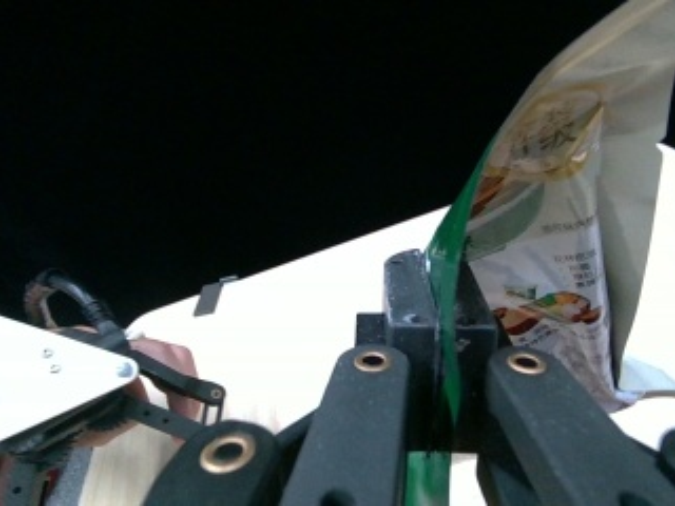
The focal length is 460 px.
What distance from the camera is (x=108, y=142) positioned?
3.009 feet

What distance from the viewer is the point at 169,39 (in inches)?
31.68

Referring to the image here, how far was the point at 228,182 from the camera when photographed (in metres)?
0.979

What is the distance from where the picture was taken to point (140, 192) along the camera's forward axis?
98.5 cm

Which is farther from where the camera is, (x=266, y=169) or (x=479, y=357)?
(x=266, y=169)

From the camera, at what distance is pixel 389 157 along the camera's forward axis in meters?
0.977

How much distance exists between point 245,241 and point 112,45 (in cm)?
45.2

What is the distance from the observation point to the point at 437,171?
1011 mm

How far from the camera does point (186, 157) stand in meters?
0.941

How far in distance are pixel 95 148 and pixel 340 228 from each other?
0.516 meters

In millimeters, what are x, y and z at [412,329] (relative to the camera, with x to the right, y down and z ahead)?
(13, 13, 78)

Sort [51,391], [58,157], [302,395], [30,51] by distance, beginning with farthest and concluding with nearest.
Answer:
1. [58,157]
2. [30,51]
3. [302,395]
4. [51,391]

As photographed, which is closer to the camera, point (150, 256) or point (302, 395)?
point (302, 395)

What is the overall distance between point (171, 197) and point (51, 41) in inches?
13.01

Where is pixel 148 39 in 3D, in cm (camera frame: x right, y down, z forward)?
(-31.7, -36.3, 80.3)

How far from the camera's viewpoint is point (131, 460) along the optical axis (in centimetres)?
34.6

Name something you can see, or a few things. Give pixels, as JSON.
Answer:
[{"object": "snack pouch", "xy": [551, 241]}]

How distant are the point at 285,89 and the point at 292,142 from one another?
0.106 metres
